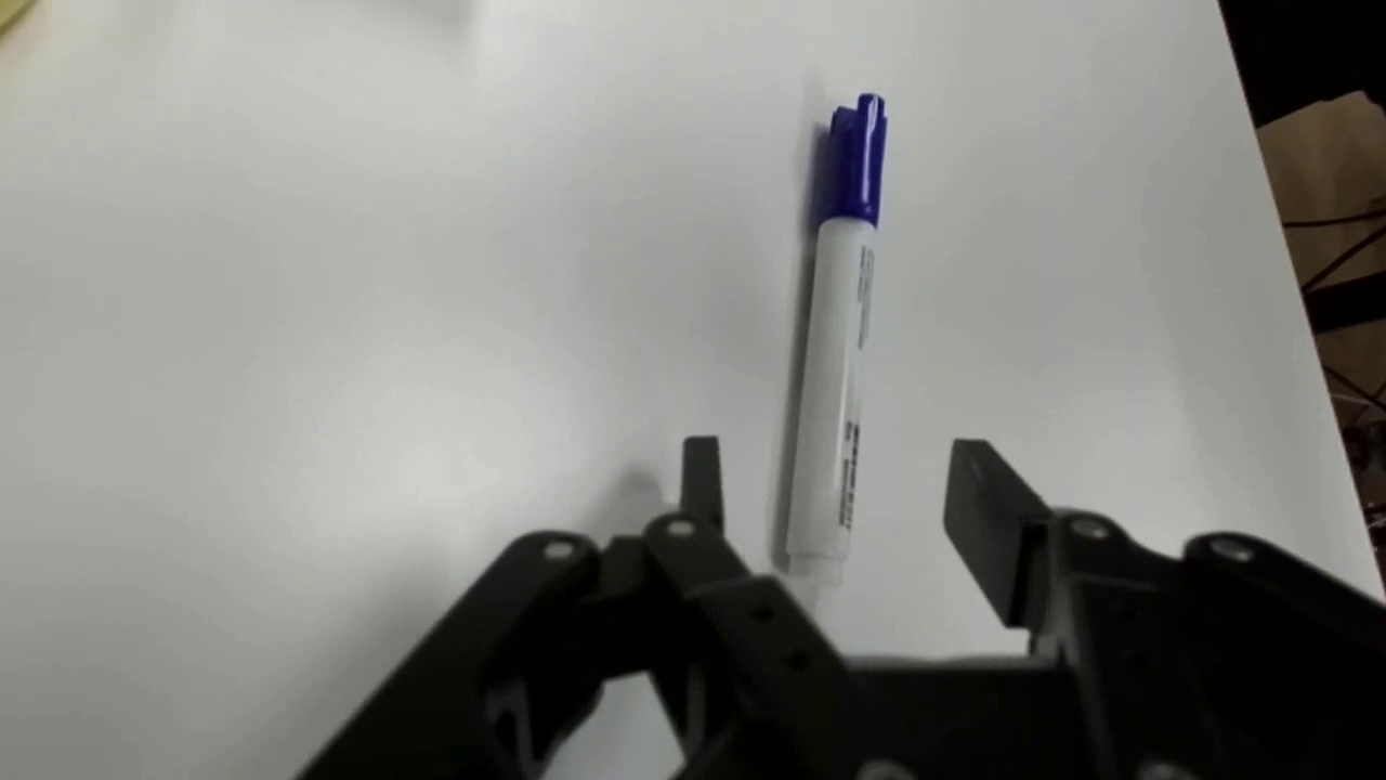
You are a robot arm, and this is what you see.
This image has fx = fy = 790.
Judging by the image, how wide do you think the marker is, in inches? Return JSON.
=> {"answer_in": 0.6}
Estimate the actual length of the marker. Give it in inches. Return JSON.
=> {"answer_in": 5.3}
